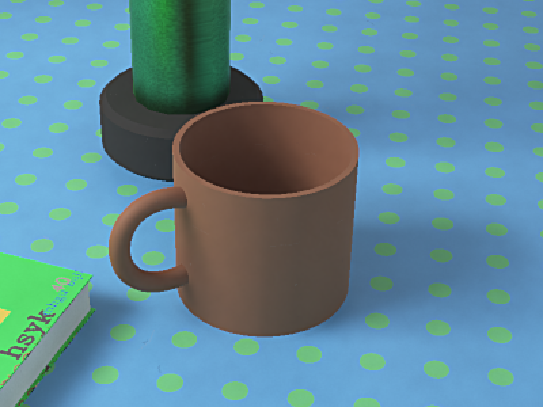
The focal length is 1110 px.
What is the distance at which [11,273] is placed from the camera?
0.528 meters

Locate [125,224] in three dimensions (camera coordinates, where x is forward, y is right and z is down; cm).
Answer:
(49.6, -6.5, 0.9)

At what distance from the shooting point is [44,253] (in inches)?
22.74

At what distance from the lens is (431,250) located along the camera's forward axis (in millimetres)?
587

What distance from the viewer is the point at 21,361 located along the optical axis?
47.7 cm

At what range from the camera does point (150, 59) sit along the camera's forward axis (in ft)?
2.018

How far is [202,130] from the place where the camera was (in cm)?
54.4

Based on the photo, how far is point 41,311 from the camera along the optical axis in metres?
0.505

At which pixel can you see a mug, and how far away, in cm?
(254, 238), 49.4 cm

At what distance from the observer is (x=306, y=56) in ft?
2.538
